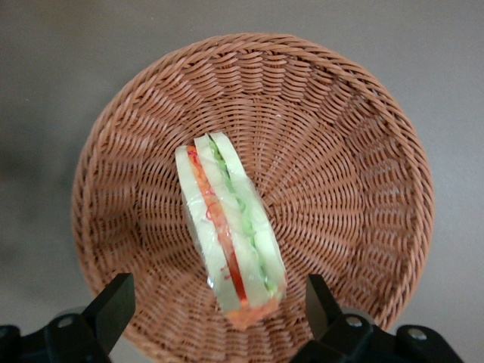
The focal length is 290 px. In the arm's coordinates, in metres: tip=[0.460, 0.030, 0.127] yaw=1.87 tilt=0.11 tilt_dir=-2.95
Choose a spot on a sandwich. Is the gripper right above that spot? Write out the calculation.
Sandwich: pixel (229, 224)
Spot straight below the gripper: (223, 269)
Gap right in the image ≈ 0.003 m
Gap up in the image ≈ 0.024 m
Image right, in the arm's axes = (cos(yaw), sin(yaw)) = (cos(1.87), sin(1.87)) = (-0.295, 0.956)
Image up, in the arm's axes = (-sin(yaw), cos(yaw)) = (-0.956, -0.295)
Move = gap right × image right + gap up × image up = 0.003 × (-0.295, 0.956) + 0.024 × (-0.956, -0.295) = (-0.024, -0.004) m
Goal = tip + move = (0.460, 0.030) + (-0.024, -0.004) = (0.436, 0.026) m
Length of the move = √((-0.024)² + (-0.004)²) = 0.024 m
Lined up (within 0.02 m)? 0.024 ≥ 0.02, so no
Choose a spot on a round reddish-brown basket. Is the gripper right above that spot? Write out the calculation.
Round reddish-brown basket: pixel (330, 150)
Spot straight below the gripper: (223, 269)
Gap right in the image ≈ 0.094 m
Gap up in the image ≈ 0.078 m
Image right, in the arm's axes = (cos(yaw), sin(yaw)) = (cos(1.87), sin(1.87)) = (-0.295, 0.956)
Image up, in the arm's axes = (-sin(yaw), cos(yaw)) = (-0.956, -0.295)
Move = gap right × image right + gap up × image up = 0.094 × (-0.295, 0.956) + 0.078 × (-0.956, -0.295) = (-0.102, 0.067) m
Goal = tip + move = (0.460, 0.030) + (-0.102, 0.067) = (0.358, 0.097) m
Length of the move = √((-0.102)² + 0.067²) = 0.122 m
Lined up (within 0.02 m)? 0.122 ≥ 0.02, so no
